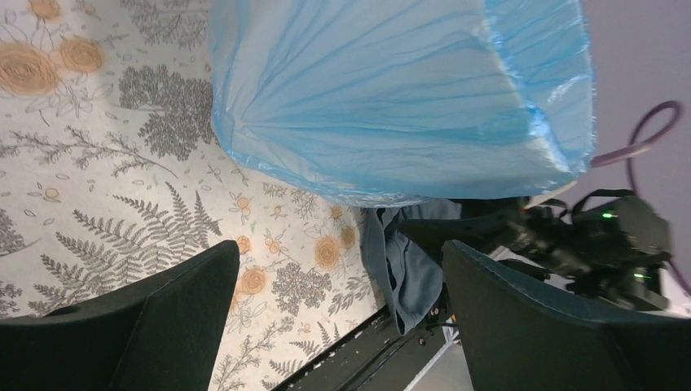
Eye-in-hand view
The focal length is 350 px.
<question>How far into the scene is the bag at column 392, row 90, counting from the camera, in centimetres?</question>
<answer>17.0 cm.</answer>
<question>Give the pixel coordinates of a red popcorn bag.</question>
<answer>Not in this picture.</answer>
